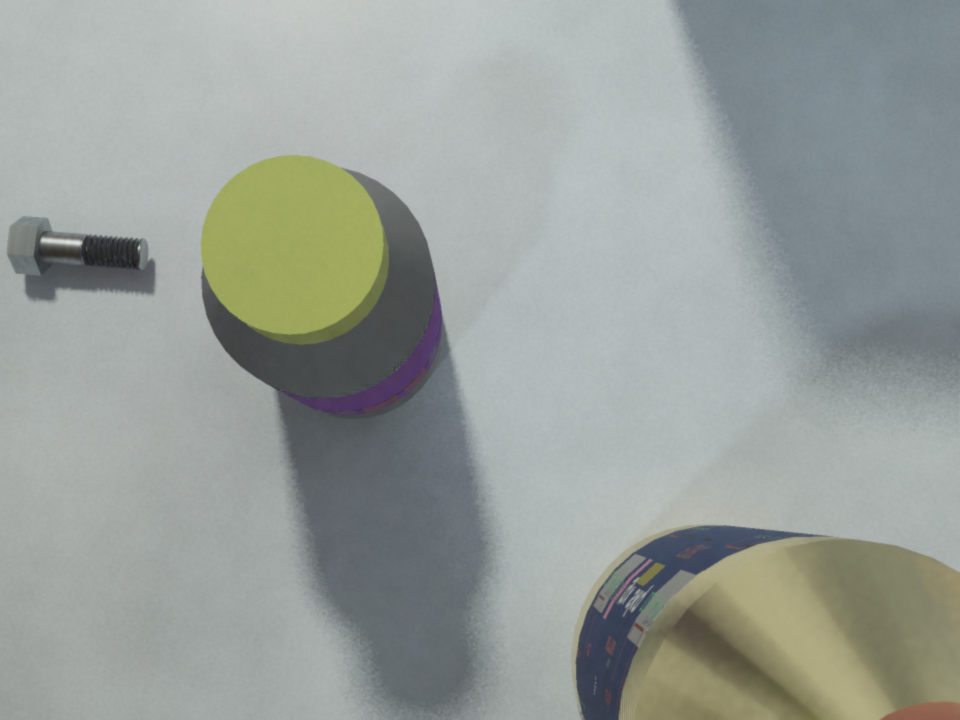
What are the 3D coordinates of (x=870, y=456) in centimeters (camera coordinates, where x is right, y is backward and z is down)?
(9.6, -29.9, 2.4)

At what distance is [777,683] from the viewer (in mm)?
162

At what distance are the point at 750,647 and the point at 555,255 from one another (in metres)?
0.151

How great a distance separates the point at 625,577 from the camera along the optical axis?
25.7 centimetres

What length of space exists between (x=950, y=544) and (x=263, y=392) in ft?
0.564

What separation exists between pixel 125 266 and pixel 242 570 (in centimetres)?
7.9

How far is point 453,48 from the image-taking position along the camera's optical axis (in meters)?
0.310

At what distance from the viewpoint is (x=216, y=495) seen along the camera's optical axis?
0.975 feet

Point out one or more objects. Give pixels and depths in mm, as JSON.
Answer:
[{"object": "bottle", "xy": [322, 286], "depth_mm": 199}]

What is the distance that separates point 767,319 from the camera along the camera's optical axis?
30.2 centimetres

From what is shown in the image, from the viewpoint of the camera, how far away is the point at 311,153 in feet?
1.007

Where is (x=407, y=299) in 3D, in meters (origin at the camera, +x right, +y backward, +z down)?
(-0.013, -0.223, -0.011)

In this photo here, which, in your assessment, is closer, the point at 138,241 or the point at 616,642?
the point at 616,642

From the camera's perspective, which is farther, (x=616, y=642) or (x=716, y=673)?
(x=616, y=642)

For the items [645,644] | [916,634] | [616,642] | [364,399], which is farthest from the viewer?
[364,399]

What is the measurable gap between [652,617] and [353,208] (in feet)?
0.274

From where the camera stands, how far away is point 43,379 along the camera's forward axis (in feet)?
0.986

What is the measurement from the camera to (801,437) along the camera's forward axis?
299 millimetres
